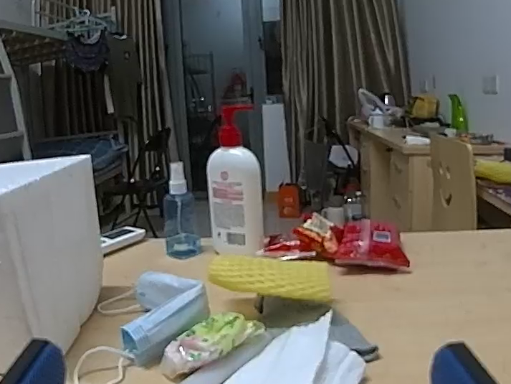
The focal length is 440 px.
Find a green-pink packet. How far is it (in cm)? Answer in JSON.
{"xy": [211, 340], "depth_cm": 34.5}
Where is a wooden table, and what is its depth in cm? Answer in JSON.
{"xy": [497, 304], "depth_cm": 39.6}
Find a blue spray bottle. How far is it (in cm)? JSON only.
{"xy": [182, 214], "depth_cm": 58.0}
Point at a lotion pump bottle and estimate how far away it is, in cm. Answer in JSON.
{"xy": [236, 197], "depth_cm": 54.6}
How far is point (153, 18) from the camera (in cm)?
353.1
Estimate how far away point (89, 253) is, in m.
0.432
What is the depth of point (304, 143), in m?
3.624
